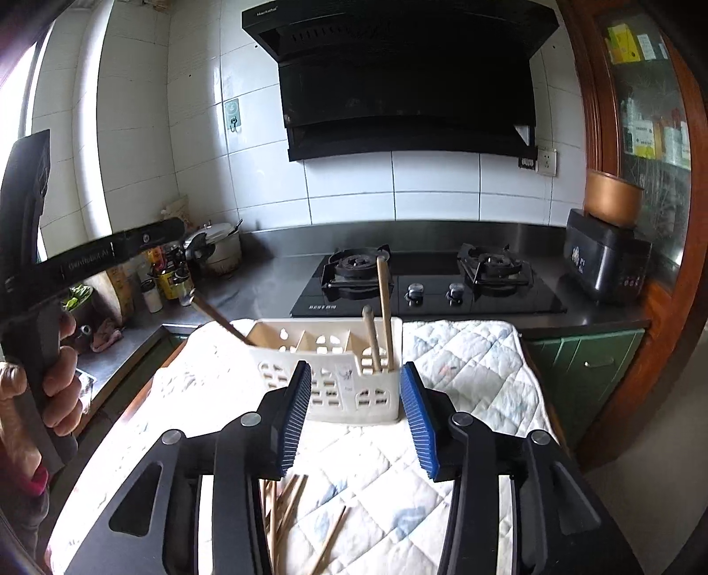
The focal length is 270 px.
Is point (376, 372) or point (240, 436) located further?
point (376, 372)

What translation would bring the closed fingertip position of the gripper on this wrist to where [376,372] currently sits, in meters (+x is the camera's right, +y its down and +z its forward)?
(0.026, 0.046, 0.180)

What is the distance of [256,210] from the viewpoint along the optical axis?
106.0cm

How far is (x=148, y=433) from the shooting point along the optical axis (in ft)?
1.117

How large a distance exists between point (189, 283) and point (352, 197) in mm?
676

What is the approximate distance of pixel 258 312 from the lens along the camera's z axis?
0.724 m

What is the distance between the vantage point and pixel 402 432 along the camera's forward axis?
346 millimetres

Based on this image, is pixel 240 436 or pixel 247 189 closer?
pixel 240 436

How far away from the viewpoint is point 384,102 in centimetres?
71.0

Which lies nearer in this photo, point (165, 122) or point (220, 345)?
point (220, 345)

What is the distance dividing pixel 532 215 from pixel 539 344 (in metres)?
0.624

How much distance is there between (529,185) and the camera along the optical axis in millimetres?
835

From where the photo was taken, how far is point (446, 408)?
0.299 ft

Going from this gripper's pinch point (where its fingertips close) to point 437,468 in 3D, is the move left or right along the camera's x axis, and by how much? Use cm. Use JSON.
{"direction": "right", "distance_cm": 2.4}

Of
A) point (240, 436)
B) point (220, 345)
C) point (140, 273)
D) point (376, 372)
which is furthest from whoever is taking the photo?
point (140, 273)

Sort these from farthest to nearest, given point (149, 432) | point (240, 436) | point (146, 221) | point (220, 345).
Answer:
1. point (146, 221)
2. point (220, 345)
3. point (149, 432)
4. point (240, 436)

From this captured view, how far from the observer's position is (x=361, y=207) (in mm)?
1003

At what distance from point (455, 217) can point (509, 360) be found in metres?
0.693

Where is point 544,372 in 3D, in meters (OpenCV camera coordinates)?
(0.524, 0.195, 0.595)

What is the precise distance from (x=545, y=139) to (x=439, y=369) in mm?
1002

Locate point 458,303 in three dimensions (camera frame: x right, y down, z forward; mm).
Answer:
(273, 4, 671)

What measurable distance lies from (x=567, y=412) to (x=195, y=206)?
1.748 meters

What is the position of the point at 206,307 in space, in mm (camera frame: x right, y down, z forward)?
(-166, 6, 278)

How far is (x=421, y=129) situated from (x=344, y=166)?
0.321 metres

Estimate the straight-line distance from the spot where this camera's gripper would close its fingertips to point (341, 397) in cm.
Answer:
22.4

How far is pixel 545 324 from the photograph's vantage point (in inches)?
21.40

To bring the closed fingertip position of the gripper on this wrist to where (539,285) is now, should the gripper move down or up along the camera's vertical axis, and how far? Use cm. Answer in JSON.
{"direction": "up", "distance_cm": 8.7}
